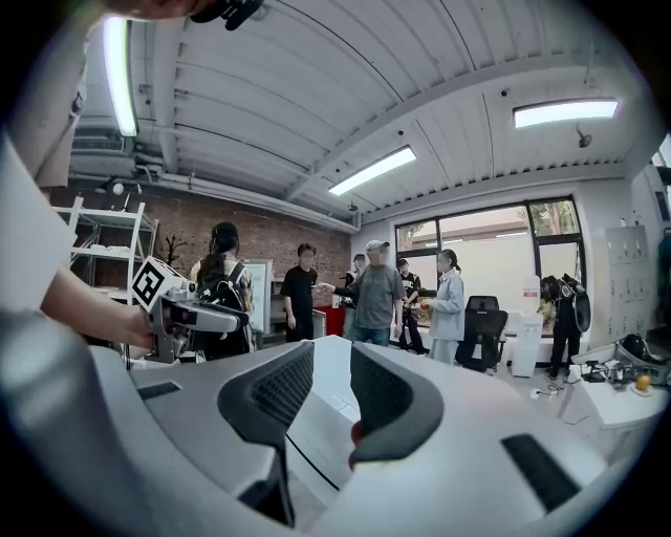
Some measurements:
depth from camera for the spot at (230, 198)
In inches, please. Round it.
About 82 in.
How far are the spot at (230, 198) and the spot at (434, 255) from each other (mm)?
About 3795 mm.
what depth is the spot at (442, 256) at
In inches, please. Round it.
About 58 in.
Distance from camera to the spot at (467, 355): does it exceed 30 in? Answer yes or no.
Yes.
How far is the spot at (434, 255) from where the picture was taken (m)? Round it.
About 2.86 m.
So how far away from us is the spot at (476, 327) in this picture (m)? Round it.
About 1.26 m.
